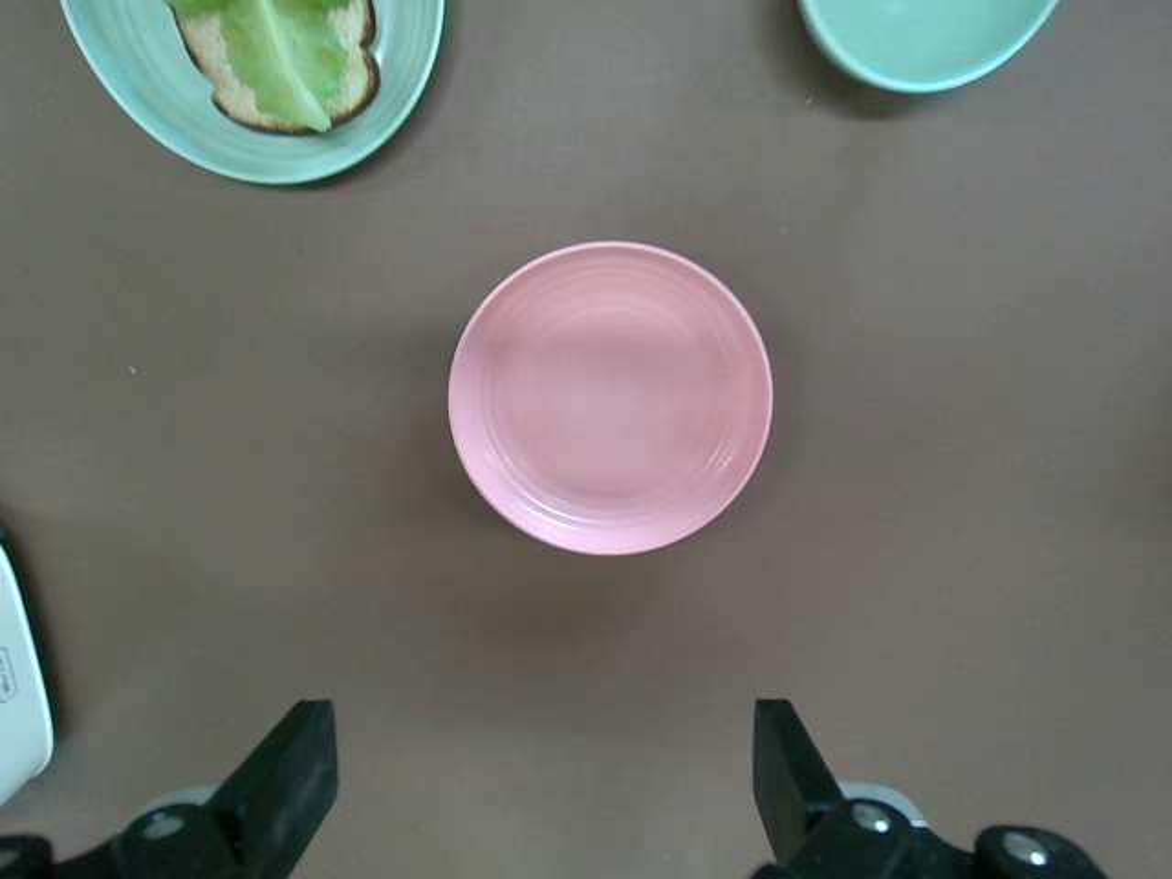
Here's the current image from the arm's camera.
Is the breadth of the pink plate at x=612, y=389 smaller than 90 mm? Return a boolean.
False
